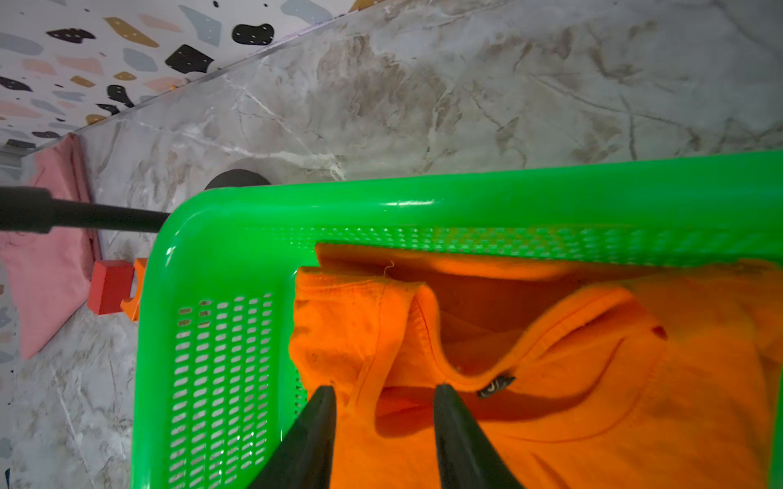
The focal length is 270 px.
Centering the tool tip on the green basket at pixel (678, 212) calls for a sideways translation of 8.7 cm right.
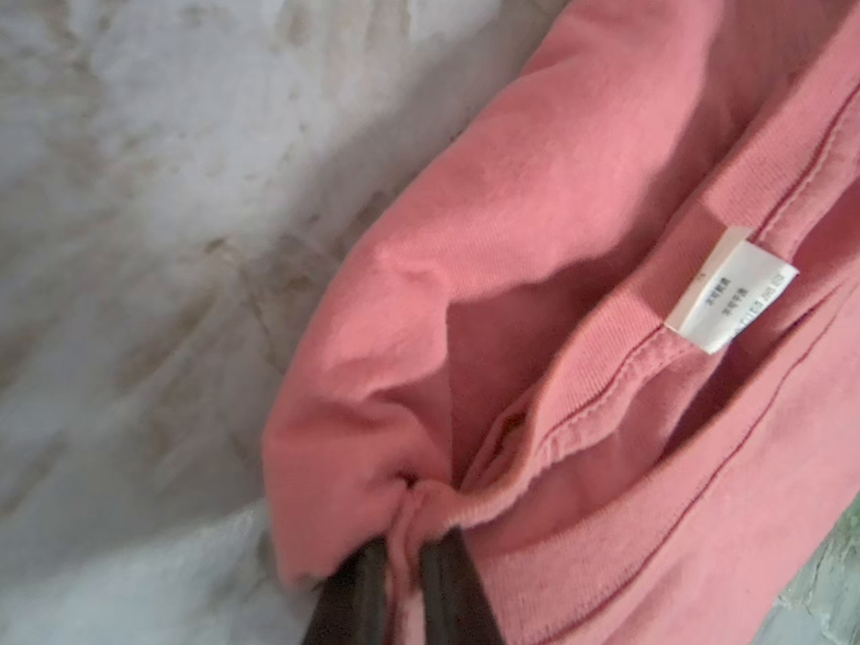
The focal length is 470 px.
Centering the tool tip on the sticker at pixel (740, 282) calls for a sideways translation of 7.6 cm right.
